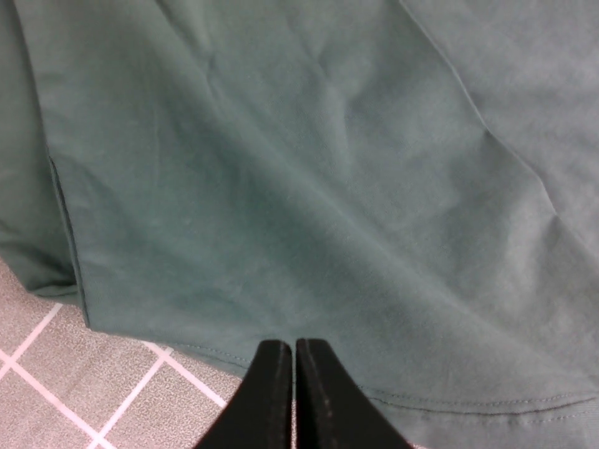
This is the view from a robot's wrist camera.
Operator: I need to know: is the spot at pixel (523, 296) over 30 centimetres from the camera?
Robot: no
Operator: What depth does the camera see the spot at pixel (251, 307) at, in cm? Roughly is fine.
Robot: ~23 centimetres
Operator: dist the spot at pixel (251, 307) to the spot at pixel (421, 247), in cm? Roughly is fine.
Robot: ~7 centimetres
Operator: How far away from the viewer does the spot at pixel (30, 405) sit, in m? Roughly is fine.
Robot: ~0.22 metres
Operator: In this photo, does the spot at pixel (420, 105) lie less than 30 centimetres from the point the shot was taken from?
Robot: yes
